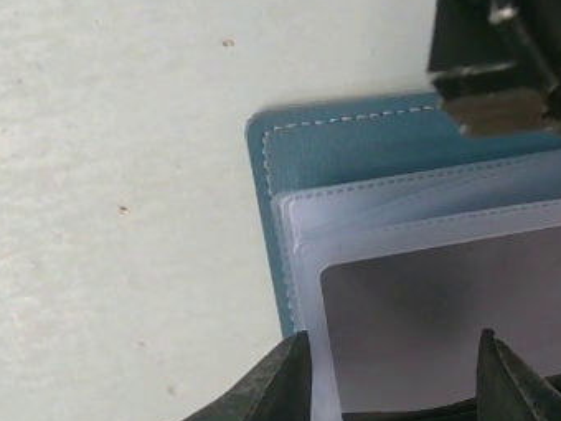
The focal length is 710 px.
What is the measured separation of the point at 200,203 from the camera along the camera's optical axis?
16.4 cm

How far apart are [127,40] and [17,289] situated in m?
0.061

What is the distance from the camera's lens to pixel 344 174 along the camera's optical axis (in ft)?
0.528

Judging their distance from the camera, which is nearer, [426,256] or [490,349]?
[490,349]

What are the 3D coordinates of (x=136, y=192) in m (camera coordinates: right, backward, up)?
(-0.031, -0.164, 0.004)

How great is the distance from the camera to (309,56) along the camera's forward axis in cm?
15.6

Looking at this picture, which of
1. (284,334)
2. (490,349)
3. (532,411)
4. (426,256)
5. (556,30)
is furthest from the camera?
(284,334)

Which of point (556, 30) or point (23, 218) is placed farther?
point (23, 218)

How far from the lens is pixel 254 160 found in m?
0.161

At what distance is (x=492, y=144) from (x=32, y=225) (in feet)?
0.339

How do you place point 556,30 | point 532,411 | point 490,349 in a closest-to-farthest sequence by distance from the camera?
point 556,30
point 532,411
point 490,349

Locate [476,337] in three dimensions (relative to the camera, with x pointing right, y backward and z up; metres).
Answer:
(0.044, -0.156, -0.029)

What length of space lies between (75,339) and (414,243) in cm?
8.2

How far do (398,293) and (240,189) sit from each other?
42 millimetres

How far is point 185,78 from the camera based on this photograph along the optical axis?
0.158 meters

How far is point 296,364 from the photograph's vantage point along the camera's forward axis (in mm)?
123

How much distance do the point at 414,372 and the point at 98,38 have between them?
0.097m

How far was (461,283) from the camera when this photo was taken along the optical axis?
0.151m

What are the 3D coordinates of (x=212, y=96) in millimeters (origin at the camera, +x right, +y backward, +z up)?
(-14, -159, 24)

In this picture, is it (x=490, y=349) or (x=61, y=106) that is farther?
(x=61, y=106)

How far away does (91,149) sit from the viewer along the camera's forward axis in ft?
0.530

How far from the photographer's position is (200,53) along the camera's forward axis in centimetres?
15.6

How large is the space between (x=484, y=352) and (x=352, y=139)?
57 millimetres
